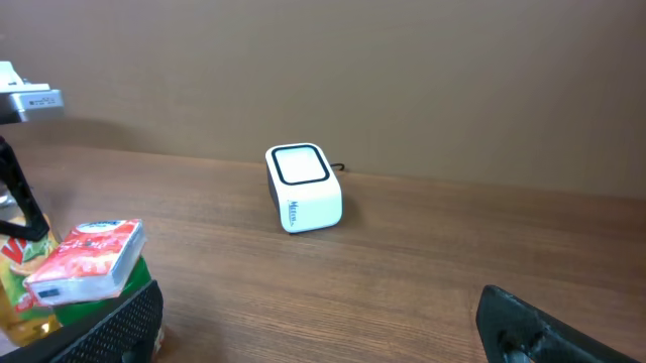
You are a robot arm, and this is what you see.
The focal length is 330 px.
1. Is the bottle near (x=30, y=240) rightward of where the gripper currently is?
no
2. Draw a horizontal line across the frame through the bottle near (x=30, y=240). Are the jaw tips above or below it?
The jaw tips appear below the bottle near (x=30, y=240) in the frame.
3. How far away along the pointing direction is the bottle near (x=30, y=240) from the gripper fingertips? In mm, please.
Close to 146 millimetres.
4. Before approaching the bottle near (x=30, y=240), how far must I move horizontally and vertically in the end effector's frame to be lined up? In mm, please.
Shift 236 millimetres to the left and 82 millimetres down.
